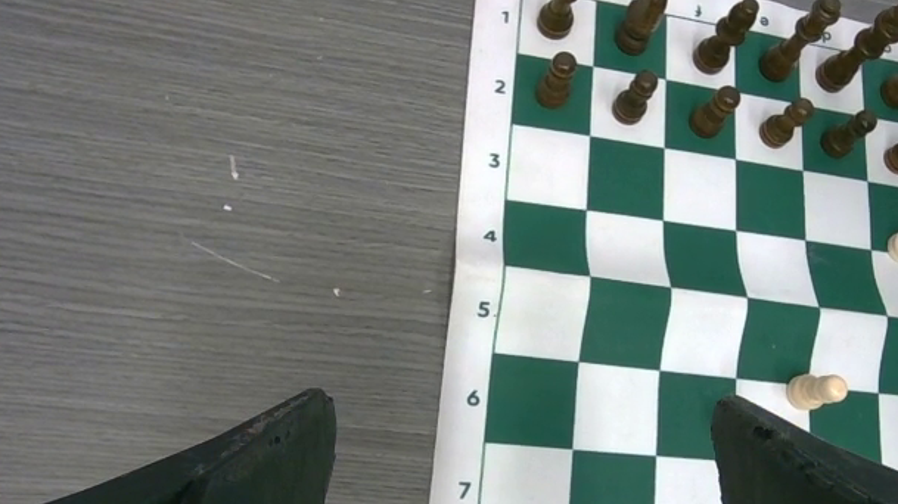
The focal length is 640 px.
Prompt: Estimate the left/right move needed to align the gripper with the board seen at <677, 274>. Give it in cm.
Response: Right 6.7 cm

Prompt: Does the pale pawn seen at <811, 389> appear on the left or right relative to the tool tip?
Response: Right

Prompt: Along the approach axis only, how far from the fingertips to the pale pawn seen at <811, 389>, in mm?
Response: 77 mm

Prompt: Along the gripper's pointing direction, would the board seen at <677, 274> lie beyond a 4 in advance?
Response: Yes

